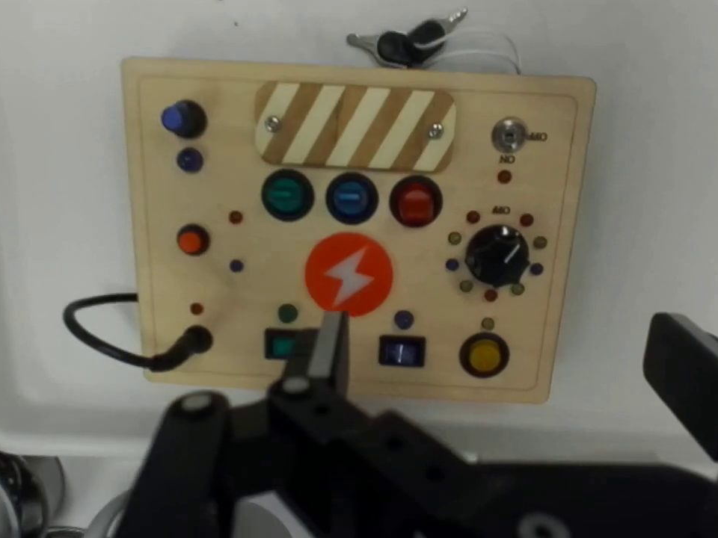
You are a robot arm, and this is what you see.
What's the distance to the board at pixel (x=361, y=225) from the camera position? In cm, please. Roughly 23.8 centimeters.
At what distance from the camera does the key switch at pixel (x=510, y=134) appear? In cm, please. Roughly 21.9 centimeters.
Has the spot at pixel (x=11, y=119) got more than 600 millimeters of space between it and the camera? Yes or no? No.
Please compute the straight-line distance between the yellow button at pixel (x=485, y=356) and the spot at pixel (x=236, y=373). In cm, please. Roughly 11.7 centimeters.
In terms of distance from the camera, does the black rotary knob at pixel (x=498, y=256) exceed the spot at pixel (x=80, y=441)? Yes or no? No.
